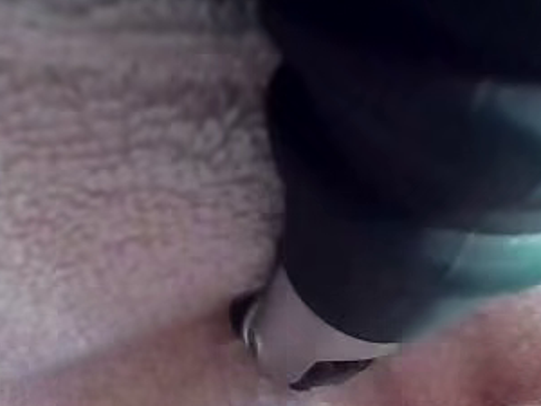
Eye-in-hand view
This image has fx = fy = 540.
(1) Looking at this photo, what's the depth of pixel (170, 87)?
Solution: approx. 0.103 metres
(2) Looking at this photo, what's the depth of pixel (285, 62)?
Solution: approx. 0.086 metres
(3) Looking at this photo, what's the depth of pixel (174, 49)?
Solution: approx. 0.103 metres
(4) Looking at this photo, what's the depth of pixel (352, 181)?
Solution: approx. 0.079 metres
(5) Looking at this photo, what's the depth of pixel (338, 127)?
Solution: approx. 0.079 metres
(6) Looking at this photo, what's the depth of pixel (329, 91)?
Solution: approx. 0.075 metres
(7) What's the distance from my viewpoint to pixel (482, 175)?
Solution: approx. 0.056 metres
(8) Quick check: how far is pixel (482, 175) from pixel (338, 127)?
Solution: approx. 0.027 metres
